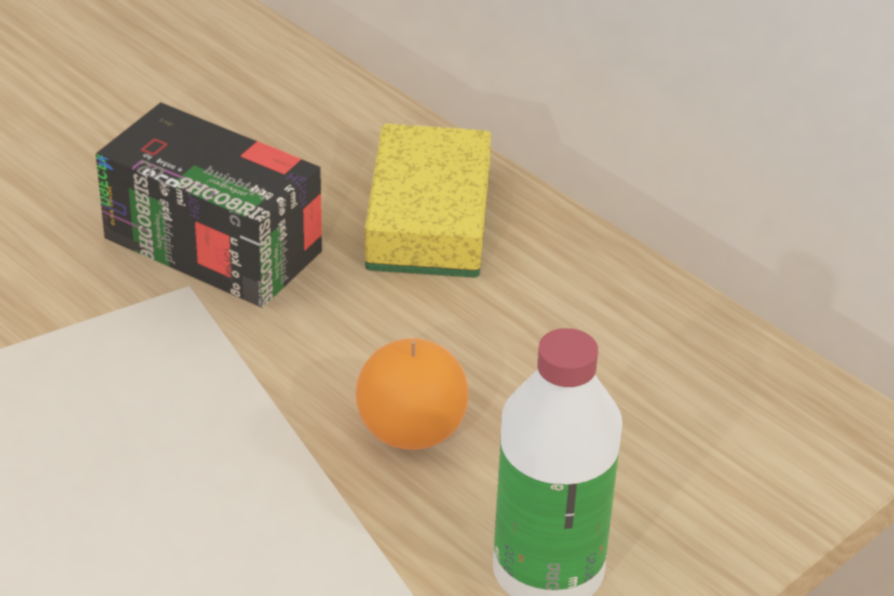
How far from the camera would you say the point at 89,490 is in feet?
3.79

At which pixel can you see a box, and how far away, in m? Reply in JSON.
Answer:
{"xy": [210, 203], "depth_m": 1.245}

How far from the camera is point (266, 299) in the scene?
127.7 centimetres

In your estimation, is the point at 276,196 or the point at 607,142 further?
the point at 607,142

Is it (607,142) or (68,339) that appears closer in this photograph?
(68,339)

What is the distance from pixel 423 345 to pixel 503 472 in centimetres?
13.2

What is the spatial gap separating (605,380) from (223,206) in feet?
0.84

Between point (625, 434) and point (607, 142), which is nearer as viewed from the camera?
point (625, 434)

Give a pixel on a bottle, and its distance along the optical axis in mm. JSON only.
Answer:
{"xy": [557, 473], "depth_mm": 1031}

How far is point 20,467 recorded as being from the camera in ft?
3.83

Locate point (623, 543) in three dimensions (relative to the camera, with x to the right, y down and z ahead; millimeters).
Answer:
(99, 137, 1136)

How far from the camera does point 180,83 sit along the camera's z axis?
1.46 meters

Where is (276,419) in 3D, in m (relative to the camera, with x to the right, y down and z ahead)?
(-0.101, 0.072, 1.202)

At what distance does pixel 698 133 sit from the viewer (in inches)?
55.60

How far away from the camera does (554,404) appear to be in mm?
1020

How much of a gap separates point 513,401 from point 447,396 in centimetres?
11.6

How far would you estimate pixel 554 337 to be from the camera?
102.1cm

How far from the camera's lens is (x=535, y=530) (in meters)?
1.06

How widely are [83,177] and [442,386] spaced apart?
354 millimetres
